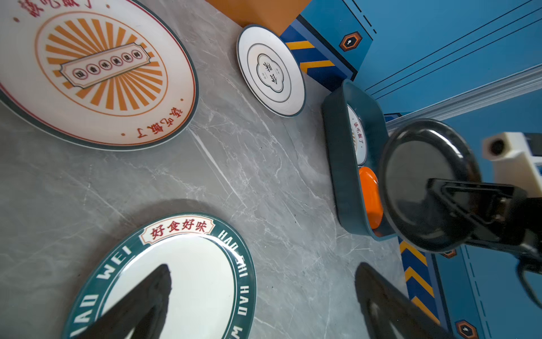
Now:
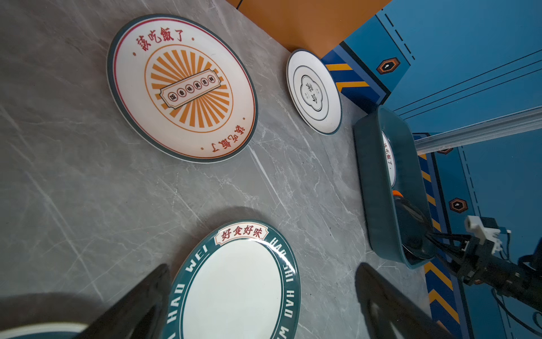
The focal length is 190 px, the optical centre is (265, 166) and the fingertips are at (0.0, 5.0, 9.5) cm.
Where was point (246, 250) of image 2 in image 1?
[187, 247]
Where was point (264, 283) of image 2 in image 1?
[212, 281]
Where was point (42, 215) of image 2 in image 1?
out of view
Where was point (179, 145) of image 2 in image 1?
[89, 132]
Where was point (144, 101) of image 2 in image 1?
[35, 79]
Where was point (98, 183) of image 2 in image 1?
out of view
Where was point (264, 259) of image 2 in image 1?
[211, 255]
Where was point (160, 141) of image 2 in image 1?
[59, 127]
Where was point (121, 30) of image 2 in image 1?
out of view
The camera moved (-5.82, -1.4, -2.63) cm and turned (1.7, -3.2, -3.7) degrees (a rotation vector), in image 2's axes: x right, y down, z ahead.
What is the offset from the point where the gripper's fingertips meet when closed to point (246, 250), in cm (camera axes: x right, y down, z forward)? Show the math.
In image 1: (187, 247)
Lens distortion: small
Corrected for the turn = (187, 247) rotated by (-1.7, 3.2, 3.7) degrees = (193, 247)
Shift in x = 193 - 246 = -53 px
Pixels from centre = 193 - 265 = -72 px
Depth = (focal length × move right - pixels from centre × move ahead) / shift = (190 × (-5.82) - (-72) × (-2.63)) / (-53) = (-1105.8 - 189.36) / (-53) = -1295.16 / (-53) = 24.4 cm
Right of the camera ≈ -2.4 cm
Down from the camera ≈ 10.1 cm
Offset = (right, down, depth) - fingertips = (-2.4, 10.1, 24.4) - (0.0, 5.0, 9.5) = (-2.4, 5.1, 14.9) cm
Would closing now pinch that exact spot? no
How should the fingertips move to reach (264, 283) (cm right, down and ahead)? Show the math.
In image 1: (212, 281)
Lens distortion: small
Corrected for the turn = (212, 281) rotated by (-1.7, 3.2, 3.7) degrees = (215, 284)
Shift in x = 215 - 264 = -49 px
Pixels from centre = 215 - 265 = -50 px
Depth = (focal length × move right - pixels from centre × move ahead) / shift = (190 × (-5.82) - (-50) × (-2.63)) / (-49) = (-1105.8 - 131.5) / (-49) = -1237.3 / (-49) = 25.3 cm
Right of the camera ≈ -0.1 cm
Down from the camera ≈ 14.6 cm
Offset = (right, down, depth) - fingertips = (-0.1, 14.6, 25.3) - (0.0, 5.0, 9.5) = (-0.1, 9.6, 15.8) cm
Would closing now pinch that exact spot? no
